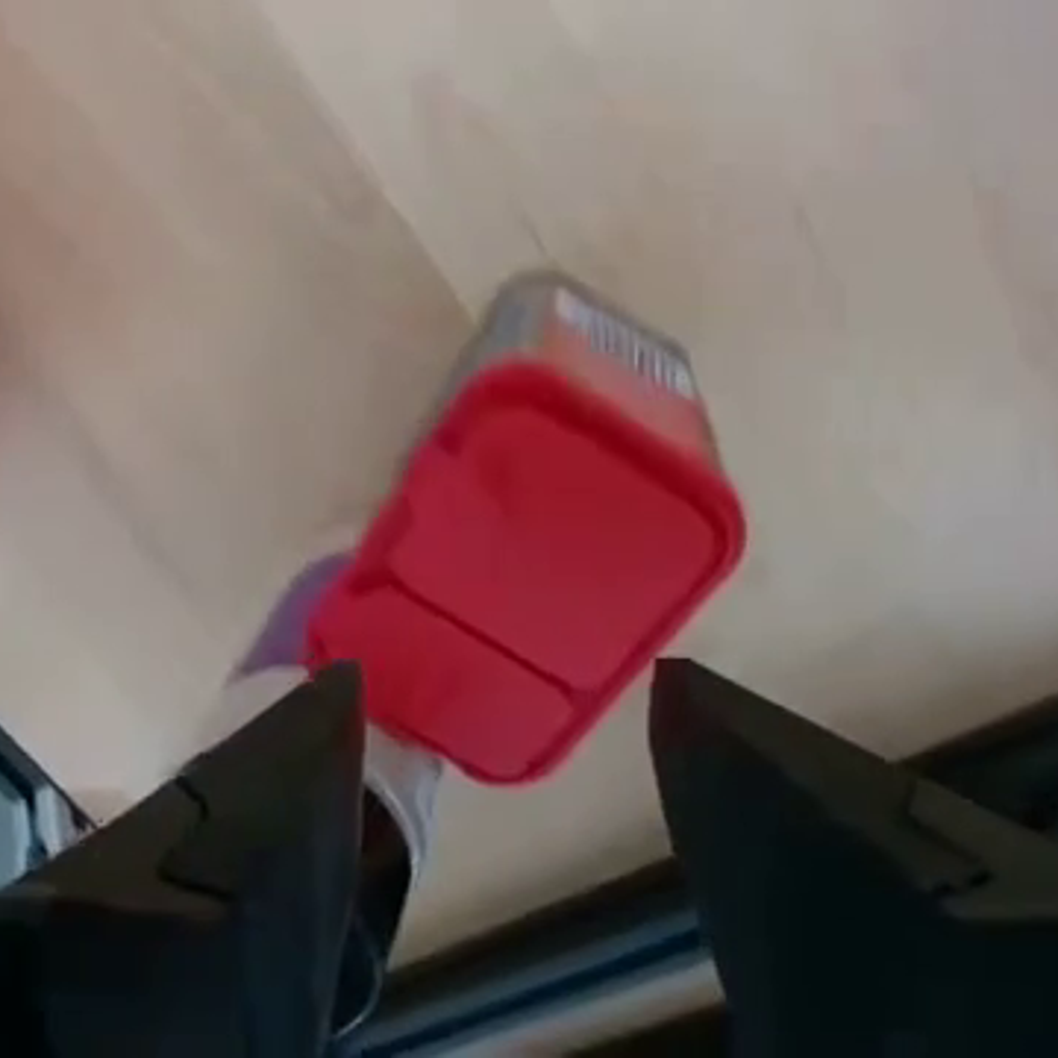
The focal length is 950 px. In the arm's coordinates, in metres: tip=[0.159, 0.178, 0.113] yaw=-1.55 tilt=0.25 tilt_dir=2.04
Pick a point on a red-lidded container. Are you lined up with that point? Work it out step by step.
Red-lidded container: pixel (542, 559)
Spot straight below the gripper: (538, 557)
Offset right in the picture ≈ 0.001 m
Offset up in the picture ≈ 0.000 m
Picture right, in the arm's axes = (cos(yaw), sin(yaw)) = (cos(-1.55), sin(-1.55)) = (0.021, -1.000)
Picture up, in the arm's axes = (-sin(yaw), cos(yaw)) = (1.000, 0.021)
Move = offset right × picture right + offset up × picture up = 0.001 × (0.021, -1.000) + 0.000 × (1.000, 0.021) = (0.000, -0.001) m
Goal = tip + move = (0.159, 0.178) + (0.000, -0.001) = (0.159, 0.177) m
Distance to move = √(0.000² + (-0.001)²) = 0.001 m
Lined up (within 0.02 m)? 0.001 < 0.02, so yes
